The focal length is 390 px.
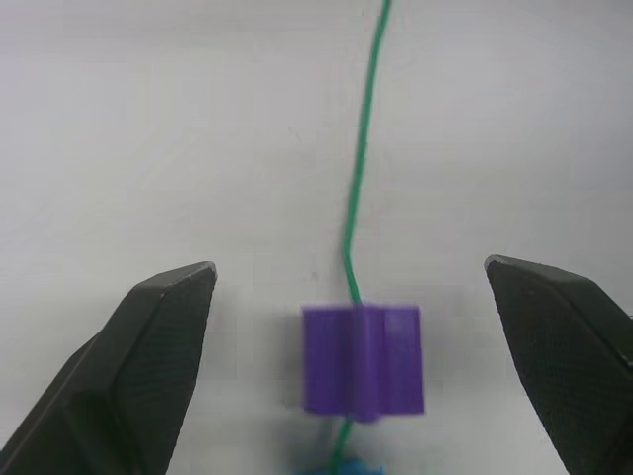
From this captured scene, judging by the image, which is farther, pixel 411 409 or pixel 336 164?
pixel 336 164

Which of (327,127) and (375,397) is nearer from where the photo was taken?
(375,397)

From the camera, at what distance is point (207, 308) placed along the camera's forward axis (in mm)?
97

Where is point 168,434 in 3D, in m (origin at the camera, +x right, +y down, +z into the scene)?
(-0.027, 0.037, 0.072)

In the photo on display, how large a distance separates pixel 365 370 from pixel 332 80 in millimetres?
111

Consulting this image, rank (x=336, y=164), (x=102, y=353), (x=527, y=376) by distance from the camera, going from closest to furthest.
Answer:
(x=102, y=353) < (x=527, y=376) < (x=336, y=164)

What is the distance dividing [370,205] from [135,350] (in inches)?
3.64

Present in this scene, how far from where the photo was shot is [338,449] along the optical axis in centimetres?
10.6

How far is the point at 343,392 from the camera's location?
9.3 cm

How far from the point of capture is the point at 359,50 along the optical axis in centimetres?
15.5

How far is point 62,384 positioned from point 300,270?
0.257 ft

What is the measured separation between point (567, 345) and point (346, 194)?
0.084 meters

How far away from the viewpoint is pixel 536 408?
8.1 centimetres

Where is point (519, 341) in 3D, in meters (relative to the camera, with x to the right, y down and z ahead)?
(0.045, 0.023, 0.086)

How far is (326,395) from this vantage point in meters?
0.094

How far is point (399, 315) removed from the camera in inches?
3.67

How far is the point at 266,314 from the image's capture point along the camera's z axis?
0.123 m

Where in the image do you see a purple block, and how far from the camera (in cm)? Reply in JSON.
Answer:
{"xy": [363, 359], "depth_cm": 8.8}
